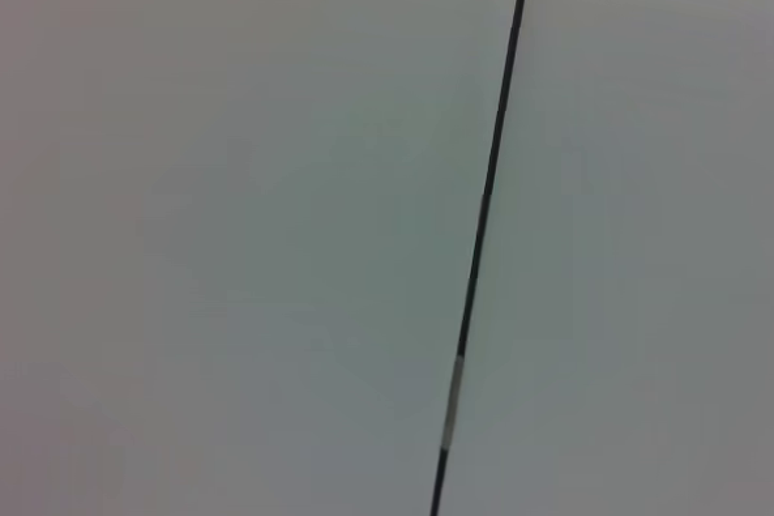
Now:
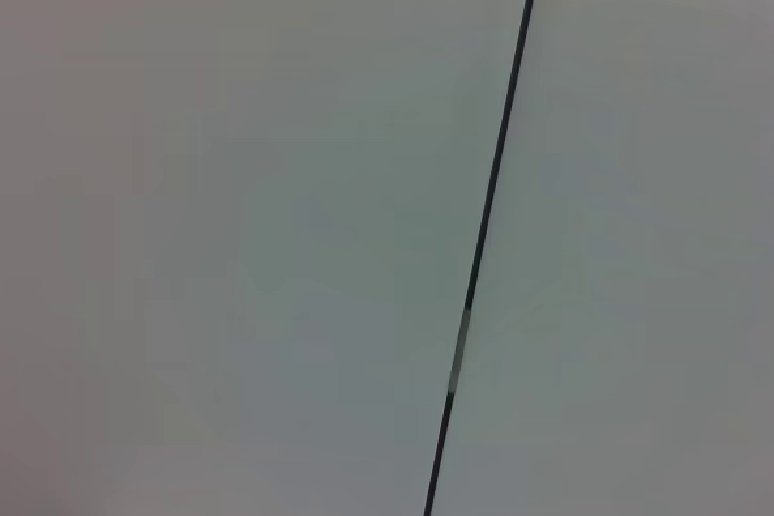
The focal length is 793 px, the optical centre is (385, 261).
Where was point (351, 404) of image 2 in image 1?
[336, 464]
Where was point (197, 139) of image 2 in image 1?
[152, 169]
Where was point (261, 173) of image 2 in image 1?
[226, 205]
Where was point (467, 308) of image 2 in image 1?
[460, 355]
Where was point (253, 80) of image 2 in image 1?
[214, 101]
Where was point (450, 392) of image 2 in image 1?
[444, 449]
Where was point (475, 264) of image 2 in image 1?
[471, 301]
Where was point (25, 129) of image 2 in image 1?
out of view
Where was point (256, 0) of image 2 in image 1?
[214, 12]
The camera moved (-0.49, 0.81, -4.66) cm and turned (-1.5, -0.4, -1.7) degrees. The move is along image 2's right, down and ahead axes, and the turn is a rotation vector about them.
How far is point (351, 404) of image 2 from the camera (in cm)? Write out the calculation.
Same point in image 1: (336, 464)
Lens distortion: small
Corrected for the turn = (336, 464) rotated by (1.5, 0.4, 1.7) degrees = (336, 440)
Shift in y = 440 - 404 = 36 px
Pixels from centre = 440 - 261 = 179 px
Depth = (focal length * move down - pixels from centre * move ahead) / shift = (793 * 0.81 - 179 * (-4.66)) / 36 = (642.33 - (-834.14)) / 36 = 1476.47 / 36 = 41.0 cm
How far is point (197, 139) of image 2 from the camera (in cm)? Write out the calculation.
Same point in image 1: (152, 169)
Lens distortion: small
Corrected for the turn = (152, 169) rotated by (1.5, 0.4, 1.7) degrees = (160, 141)
Shift in x = 160 - 197 = -37 px
Pixels from centre = 160 - 385 = -225 px
Depth = (focal length * move right - pixels from centre * move ahead) / shift = (793 * (-0.49) - (-225) * (-4.66)) / (-37) = (-388.57 - 1048.5) / (-37) = -1437.07 / (-37) = 38.8 cm
